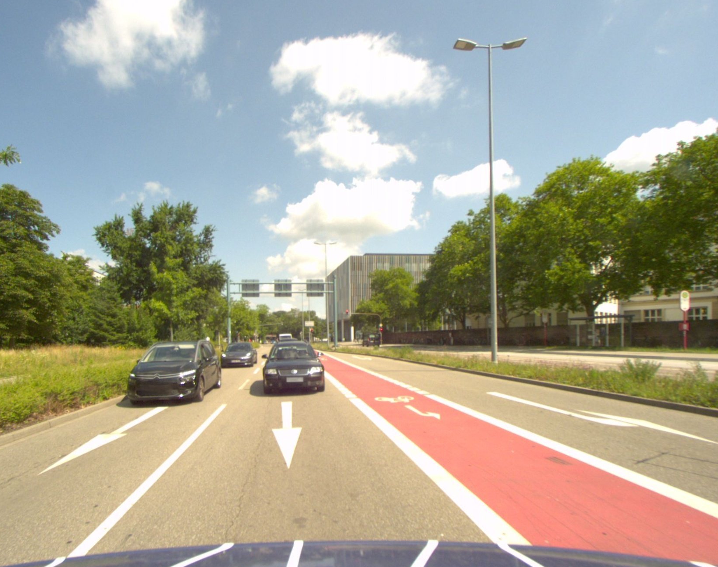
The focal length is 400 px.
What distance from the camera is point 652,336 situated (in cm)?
3826

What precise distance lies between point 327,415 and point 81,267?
4472cm

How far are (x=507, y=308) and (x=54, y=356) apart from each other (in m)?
57.3

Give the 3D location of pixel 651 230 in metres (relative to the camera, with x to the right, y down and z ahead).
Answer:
(23.16, -3.85, 37.23)

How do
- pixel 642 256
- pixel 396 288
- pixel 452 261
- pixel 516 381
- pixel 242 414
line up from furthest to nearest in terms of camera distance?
pixel 396 288, pixel 452 261, pixel 642 256, pixel 516 381, pixel 242 414

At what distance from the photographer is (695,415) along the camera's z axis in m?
7.17

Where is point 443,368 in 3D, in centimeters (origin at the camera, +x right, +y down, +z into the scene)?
(347, 367, 1735)

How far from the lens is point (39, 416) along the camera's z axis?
6629 mm

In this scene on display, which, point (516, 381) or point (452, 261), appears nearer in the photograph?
point (516, 381)

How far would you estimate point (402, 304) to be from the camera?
3124 inches

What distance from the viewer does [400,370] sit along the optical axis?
17.5 m

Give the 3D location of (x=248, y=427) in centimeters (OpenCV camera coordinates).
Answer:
(-211, 272, 699)

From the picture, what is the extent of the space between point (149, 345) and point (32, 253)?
1640cm

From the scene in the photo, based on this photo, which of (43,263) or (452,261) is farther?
(452,261)

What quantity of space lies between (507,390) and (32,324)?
93.7ft

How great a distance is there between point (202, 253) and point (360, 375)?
39.8 m

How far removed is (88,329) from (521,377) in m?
38.5

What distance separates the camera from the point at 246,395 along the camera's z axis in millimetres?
11065

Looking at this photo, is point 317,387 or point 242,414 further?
point 317,387

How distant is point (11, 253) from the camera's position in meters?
22.9

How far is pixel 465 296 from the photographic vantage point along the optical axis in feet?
169

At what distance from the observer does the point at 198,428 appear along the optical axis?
691 centimetres

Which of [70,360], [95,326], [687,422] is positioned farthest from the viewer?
[95,326]
